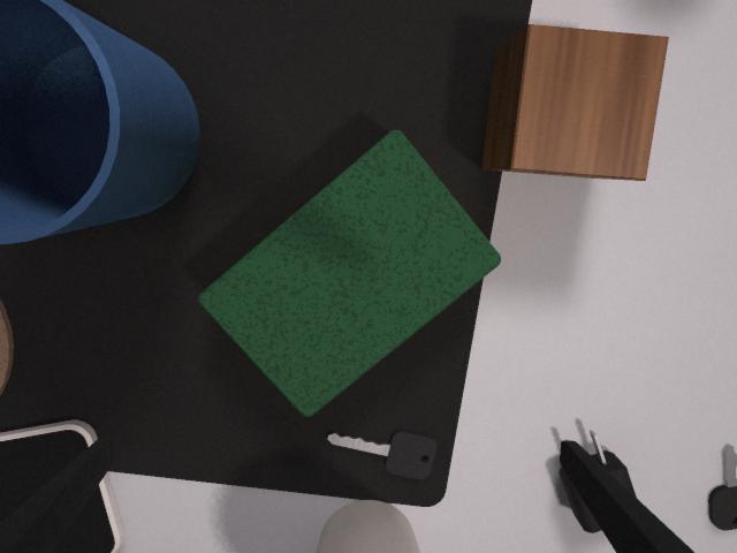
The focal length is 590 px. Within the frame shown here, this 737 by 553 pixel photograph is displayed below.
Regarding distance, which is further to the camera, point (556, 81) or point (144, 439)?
point (144, 439)

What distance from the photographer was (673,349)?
29.5 cm

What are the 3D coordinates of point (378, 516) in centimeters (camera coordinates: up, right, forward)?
(-11.6, 0.5, 28.8)

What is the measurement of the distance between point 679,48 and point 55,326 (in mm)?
317

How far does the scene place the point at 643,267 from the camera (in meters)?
0.287

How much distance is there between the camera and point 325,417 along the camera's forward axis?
0.296 metres

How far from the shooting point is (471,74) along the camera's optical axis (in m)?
0.268

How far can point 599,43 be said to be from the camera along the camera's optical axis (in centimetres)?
21.7

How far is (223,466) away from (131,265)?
0.109 metres

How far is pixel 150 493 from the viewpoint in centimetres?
30.2

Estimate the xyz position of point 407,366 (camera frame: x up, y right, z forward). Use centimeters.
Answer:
(-4.4, 1.9, 29.2)

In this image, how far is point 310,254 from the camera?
244 mm

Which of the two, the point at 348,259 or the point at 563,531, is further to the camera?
the point at 563,531

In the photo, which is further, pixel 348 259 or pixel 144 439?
pixel 144 439

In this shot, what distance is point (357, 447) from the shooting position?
0.297 m

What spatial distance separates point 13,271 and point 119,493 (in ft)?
0.398

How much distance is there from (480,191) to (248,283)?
11.5cm
